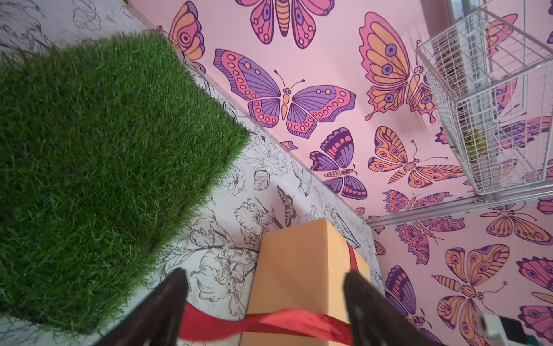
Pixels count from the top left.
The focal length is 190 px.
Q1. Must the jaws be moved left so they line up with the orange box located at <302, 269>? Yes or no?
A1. no

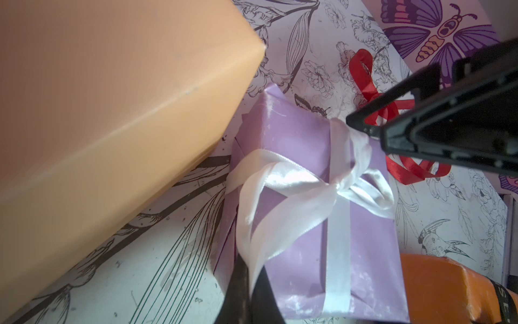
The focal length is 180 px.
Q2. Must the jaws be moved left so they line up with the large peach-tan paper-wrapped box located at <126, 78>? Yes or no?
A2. yes

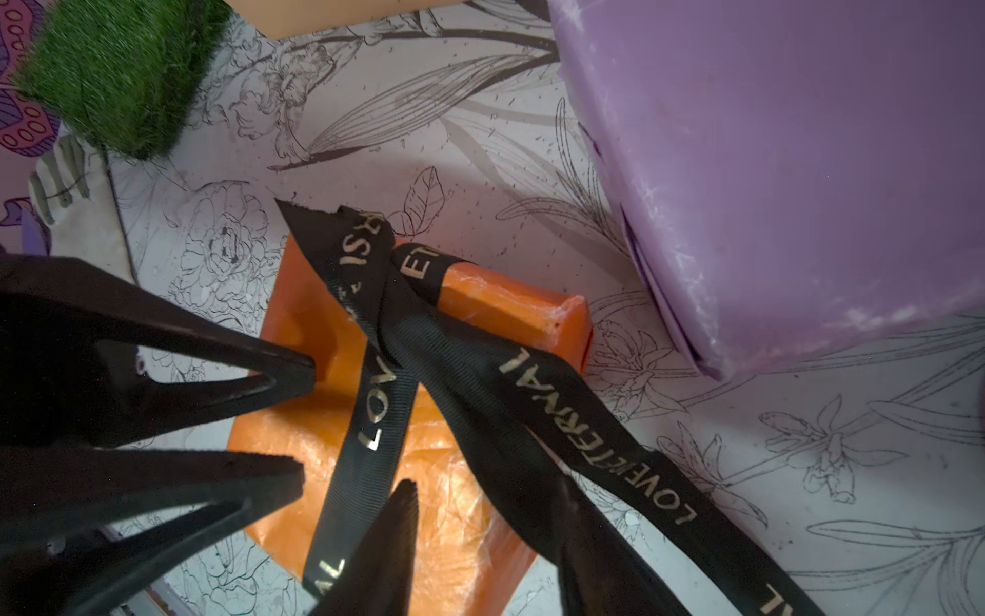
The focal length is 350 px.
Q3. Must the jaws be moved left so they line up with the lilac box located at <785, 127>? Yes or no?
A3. no

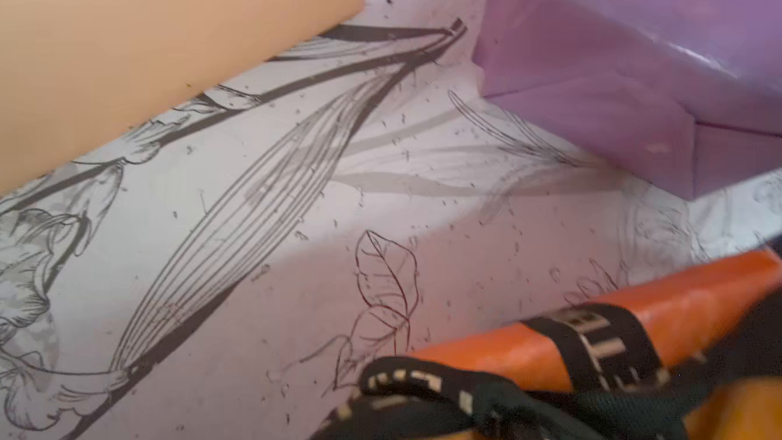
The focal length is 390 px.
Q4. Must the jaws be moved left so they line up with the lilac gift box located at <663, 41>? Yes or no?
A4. no

